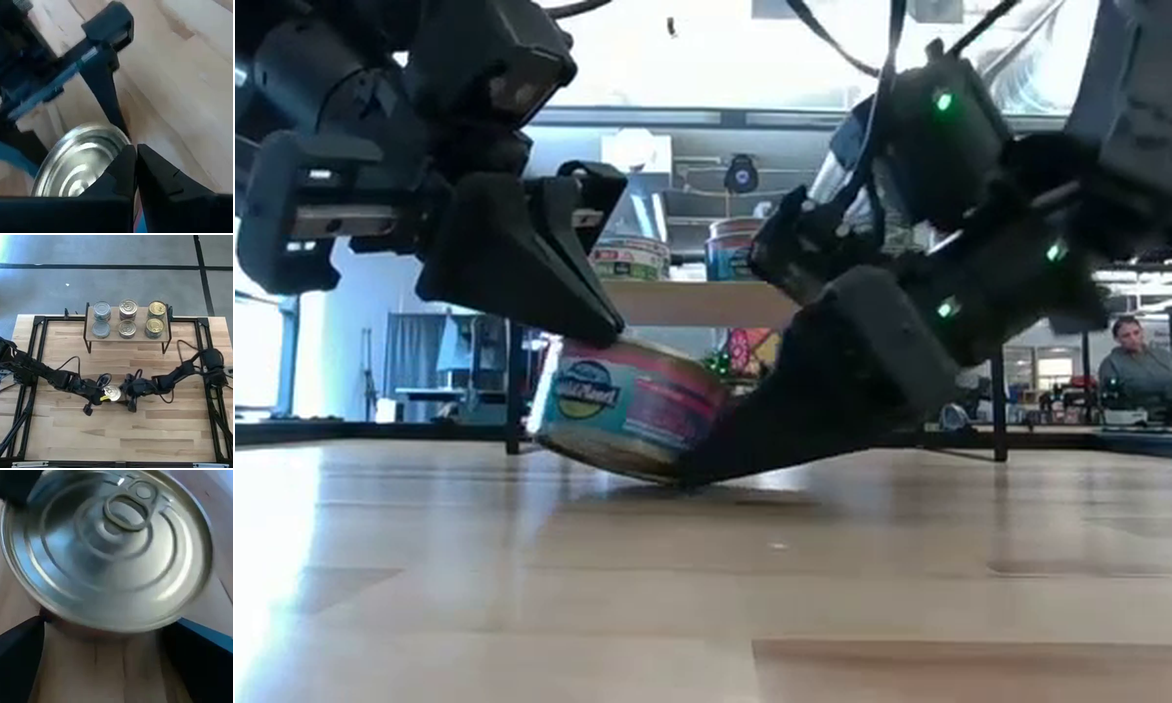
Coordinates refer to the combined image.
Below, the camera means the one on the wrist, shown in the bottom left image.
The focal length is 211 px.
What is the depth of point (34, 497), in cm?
8.8
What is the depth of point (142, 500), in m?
0.09
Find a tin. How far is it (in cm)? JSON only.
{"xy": [109, 547], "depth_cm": 8.2}
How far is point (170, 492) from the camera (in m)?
0.10
